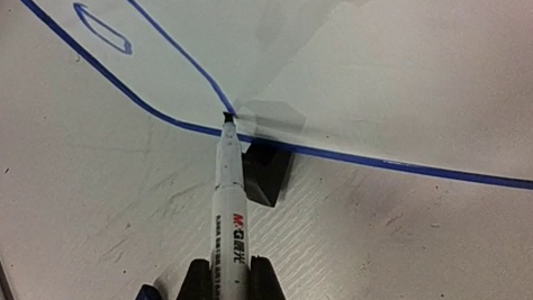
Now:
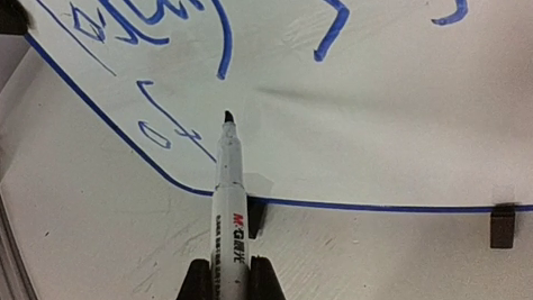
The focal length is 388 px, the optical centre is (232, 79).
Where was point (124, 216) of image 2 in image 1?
[92, 153]
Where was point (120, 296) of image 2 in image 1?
[86, 262]
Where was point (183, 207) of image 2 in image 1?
[169, 146]
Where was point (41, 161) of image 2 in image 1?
[5, 79]
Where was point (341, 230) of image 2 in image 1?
[408, 204]
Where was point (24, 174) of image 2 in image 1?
out of view
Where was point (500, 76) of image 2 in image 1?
out of view
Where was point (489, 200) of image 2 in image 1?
out of view
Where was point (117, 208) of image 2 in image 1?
[84, 142]
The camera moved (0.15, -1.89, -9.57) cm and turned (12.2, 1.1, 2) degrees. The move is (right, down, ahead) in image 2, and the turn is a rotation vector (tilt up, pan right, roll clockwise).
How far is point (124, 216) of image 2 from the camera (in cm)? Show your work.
Same point in image 1: (92, 153)
Lens distortion: too large to triangulate
Estimated depth: about 31.4 cm
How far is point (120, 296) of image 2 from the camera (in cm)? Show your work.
Same point in image 1: (86, 262)
Lens distortion: too large to triangulate
Estimated depth: about 27.7 cm
